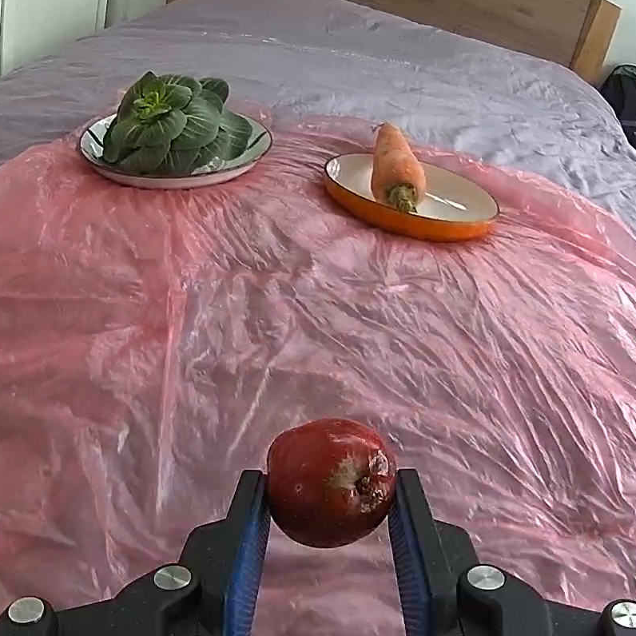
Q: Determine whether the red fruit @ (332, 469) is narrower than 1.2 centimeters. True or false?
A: false
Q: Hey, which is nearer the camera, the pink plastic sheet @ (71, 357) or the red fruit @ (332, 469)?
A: the red fruit
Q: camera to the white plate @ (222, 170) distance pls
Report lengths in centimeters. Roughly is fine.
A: approx. 39 centimeters
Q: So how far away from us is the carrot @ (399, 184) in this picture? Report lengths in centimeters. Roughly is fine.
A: approx. 39 centimeters
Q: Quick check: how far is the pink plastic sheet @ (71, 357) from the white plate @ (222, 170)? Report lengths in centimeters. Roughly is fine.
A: approx. 24 centimeters
